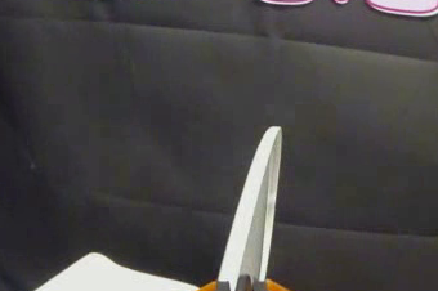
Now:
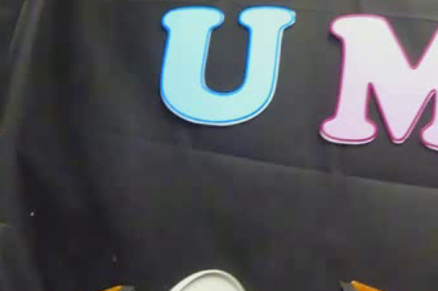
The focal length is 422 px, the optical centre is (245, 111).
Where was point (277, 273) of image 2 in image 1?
[215, 160]
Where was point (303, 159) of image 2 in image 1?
[236, 24]
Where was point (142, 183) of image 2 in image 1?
[54, 71]
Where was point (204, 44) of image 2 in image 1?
out of view
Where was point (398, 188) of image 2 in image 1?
[345, 53]
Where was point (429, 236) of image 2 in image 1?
[382, 107]
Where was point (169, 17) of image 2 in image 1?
out of view
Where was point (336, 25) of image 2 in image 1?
out of view
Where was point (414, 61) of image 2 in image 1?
out of view
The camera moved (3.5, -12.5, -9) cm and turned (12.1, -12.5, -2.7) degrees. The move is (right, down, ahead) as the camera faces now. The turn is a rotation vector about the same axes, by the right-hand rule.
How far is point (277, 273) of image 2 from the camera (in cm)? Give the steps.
Match in image 1: (215, 160)
Lens distortion: too large to triangulate
Depth by eye ≈ 80.0 cm
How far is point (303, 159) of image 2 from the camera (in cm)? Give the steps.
Match in image 1: (236, 24)
Lens distortion: too large to triangulate
Depth by eye ≈ 84.2 cm
